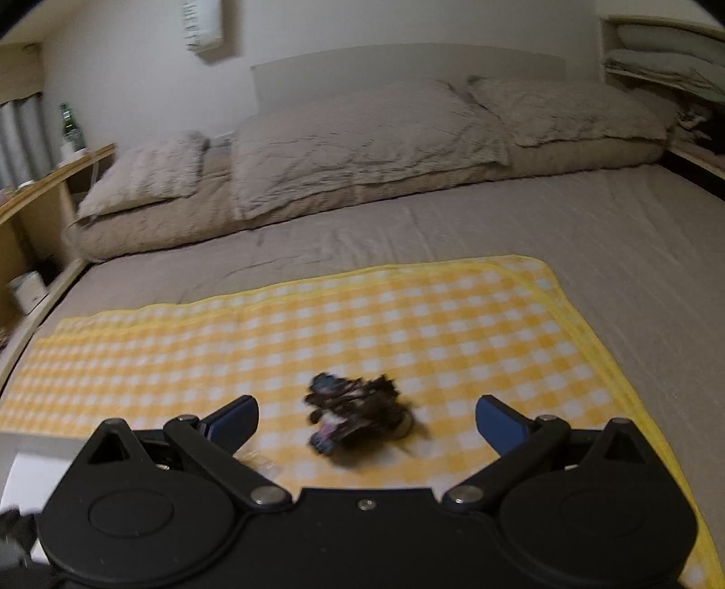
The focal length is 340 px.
Operator: What is the distance between the camera and pixel (226,116)? Tell me briefly.
Robot: Estimated at 0.889 meters.
Operator: When you look at this picture and think about how far things are from the camera, which would you say is nearer, pixel (350,33) or pixel (536,358)? Tell me briefly.
Robot: Pixel (536,358) is nearer.
Operator: What's the camera's distance to pixel (372,363)? Tell me briefly.
Robot: 0.378 meters or so.
Operator: Who's closer to the camera, pixel (327,539) or pixel (244,215)? Tell me briefly.
Robot: That's pixel (327,539).
Operator: What depth does the camera see pixel (565,267) at? Tell me briefly.
Robot: Approximately 0.469 meters.
Operator: Estimate the distance that separates pixel (565,267) and pixel (327,539). Tell me briefly.
Robot: It comes to 0.540 meters.
Operator: Measure how far pixel (536,358) and pixel (350,33) are from each other. Tell me briefly.
Robot: Looks like 1.060 meters.
